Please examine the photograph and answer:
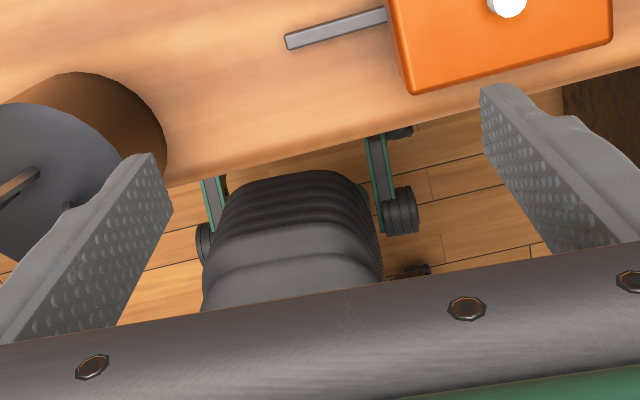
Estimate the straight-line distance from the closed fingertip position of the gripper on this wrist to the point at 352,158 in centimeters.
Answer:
102.8

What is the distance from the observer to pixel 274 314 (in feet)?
0.246

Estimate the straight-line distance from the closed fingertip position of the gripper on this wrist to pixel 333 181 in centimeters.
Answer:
62.3

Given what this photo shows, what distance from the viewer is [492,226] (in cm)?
128.6

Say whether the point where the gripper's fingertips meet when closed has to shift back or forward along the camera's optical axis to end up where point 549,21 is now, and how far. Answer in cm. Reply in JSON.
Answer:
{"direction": "forward", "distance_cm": 9.0}

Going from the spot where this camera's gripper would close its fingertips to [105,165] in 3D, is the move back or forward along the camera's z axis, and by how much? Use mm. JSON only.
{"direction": "forward", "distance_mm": 101}

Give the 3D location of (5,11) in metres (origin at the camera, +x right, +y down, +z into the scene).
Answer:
(-0.188, -0.113, 0.322)

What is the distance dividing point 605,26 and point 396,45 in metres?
0.106

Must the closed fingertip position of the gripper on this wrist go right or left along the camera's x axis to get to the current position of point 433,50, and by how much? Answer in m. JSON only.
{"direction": "right", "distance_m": 0.060}

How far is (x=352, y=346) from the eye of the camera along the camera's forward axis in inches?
2.61

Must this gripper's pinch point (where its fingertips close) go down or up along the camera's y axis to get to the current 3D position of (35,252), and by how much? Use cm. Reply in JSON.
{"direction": "down", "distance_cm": 2.9}

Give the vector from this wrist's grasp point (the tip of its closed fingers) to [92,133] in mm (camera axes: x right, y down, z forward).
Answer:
(-118, -18, 95)

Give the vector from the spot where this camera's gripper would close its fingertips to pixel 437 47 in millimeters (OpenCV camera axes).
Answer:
(62, -63, 96)

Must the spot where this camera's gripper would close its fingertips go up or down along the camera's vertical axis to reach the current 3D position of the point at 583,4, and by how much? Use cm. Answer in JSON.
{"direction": "up", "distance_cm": 8.2}

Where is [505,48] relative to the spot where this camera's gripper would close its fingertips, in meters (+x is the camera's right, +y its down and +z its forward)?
(0.098, -0.063, 0.096)

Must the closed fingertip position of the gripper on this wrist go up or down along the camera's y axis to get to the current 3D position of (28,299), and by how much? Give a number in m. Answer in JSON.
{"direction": "down", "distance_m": 0.037}

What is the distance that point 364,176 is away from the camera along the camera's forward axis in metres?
1.228

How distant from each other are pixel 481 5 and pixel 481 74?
0.035m

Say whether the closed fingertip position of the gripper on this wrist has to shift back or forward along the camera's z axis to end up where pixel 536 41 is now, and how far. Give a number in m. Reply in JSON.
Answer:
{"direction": "forward", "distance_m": 0.094}

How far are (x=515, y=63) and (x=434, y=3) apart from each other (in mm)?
55
